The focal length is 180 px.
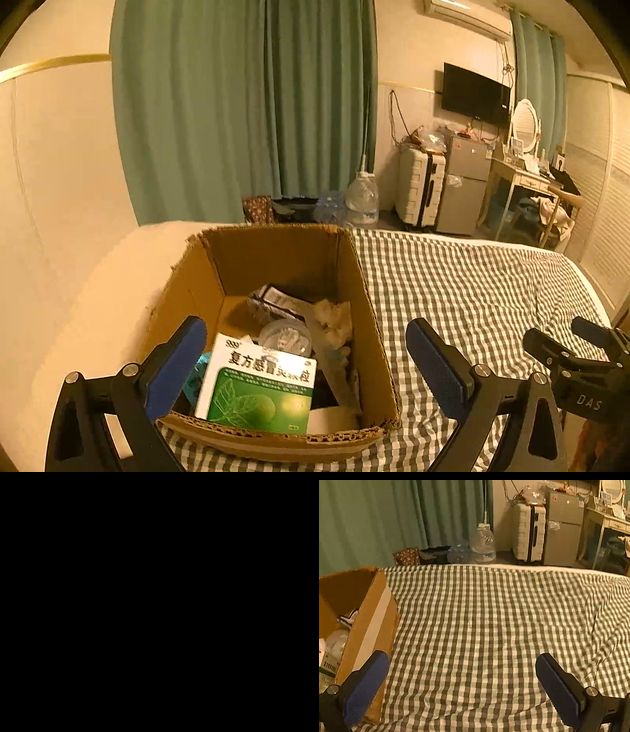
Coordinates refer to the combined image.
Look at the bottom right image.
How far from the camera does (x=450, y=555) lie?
5.293 ft

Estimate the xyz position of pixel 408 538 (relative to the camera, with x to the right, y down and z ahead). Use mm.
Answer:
(-719, -746, 1754)

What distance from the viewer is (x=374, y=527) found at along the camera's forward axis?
1.05m

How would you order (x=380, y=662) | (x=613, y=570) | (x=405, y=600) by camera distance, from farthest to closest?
(x=613, y=570) > (x=405, y=600) > (x=380, y=662)

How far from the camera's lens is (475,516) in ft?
6.02

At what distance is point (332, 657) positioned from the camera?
207 mm

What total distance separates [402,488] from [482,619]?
178.0cm

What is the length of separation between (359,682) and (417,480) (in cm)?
211.7

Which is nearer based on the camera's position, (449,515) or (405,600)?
(405,600)

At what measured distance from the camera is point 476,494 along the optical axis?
166.6 cm

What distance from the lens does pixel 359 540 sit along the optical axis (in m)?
0.92

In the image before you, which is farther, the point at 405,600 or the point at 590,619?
the point at 405,600

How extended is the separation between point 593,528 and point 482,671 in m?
2.01

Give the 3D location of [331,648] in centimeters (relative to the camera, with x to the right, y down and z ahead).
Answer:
(-26.6, 8.3, 24.6)

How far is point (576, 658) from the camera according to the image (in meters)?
0.30

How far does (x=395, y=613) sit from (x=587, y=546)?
213.5cm

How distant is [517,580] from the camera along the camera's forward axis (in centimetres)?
47.4

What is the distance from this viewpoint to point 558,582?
440mm

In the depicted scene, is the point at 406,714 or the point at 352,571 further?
the point at 352,571

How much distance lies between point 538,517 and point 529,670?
1494 millimetres

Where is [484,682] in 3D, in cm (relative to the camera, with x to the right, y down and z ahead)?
(1.8, 13.1, 28.1)

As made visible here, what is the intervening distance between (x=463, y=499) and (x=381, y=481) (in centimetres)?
92.4

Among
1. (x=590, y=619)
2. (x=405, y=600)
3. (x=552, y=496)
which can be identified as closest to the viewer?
(x=590, y=619)
